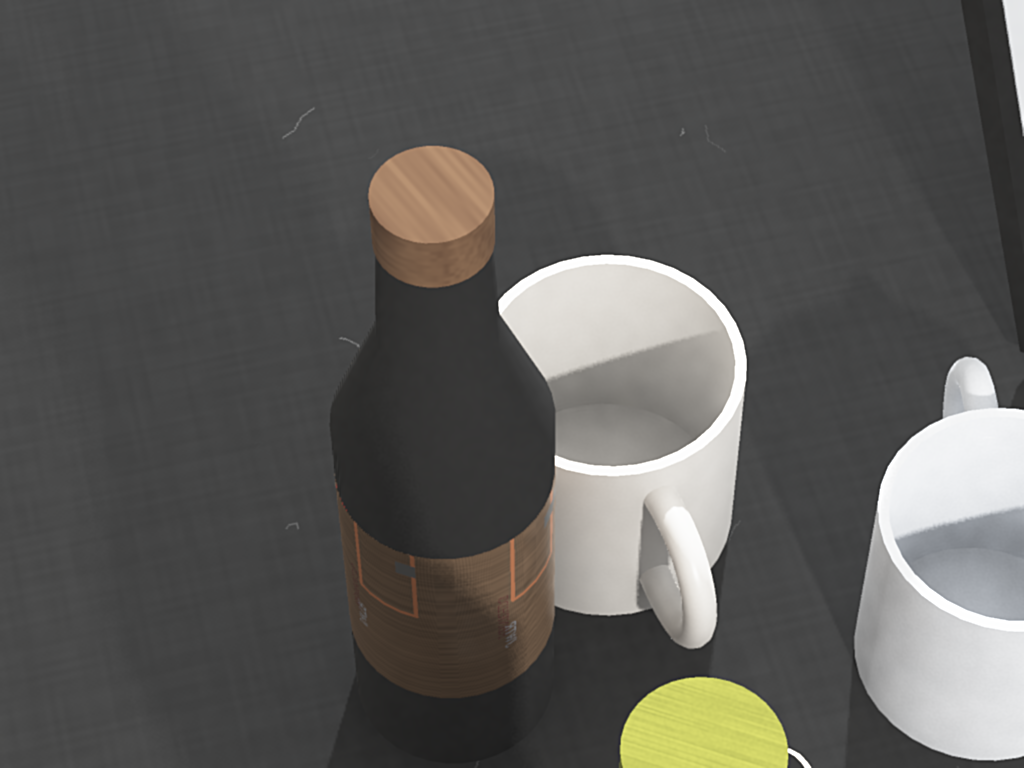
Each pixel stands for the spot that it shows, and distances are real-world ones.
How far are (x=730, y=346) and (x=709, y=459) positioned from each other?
0.123 feet

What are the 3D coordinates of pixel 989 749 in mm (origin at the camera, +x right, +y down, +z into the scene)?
(142, 108, 831)

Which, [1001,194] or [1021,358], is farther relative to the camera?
[1021,358]

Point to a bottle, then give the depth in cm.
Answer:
(445, 478), 71.9 cm

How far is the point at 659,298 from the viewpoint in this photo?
0.86m

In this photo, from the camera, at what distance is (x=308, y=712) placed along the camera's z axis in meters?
0.85

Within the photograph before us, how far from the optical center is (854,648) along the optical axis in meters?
0.86

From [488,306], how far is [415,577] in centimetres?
9.7

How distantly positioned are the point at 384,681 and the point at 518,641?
45 millimetres

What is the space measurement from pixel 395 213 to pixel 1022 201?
0.28 metres

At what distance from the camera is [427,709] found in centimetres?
81.2

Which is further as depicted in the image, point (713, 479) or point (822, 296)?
point (822, 296)

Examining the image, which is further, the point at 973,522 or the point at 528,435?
the point at 973,522

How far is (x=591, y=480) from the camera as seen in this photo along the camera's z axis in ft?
2.65

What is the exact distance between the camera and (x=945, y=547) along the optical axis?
874 millimetres

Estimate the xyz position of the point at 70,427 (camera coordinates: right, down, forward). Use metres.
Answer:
(-0.143, 0.014, 0.910)

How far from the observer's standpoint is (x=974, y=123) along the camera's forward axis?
982 mm

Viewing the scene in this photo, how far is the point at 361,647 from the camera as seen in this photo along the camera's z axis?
811 millimetres
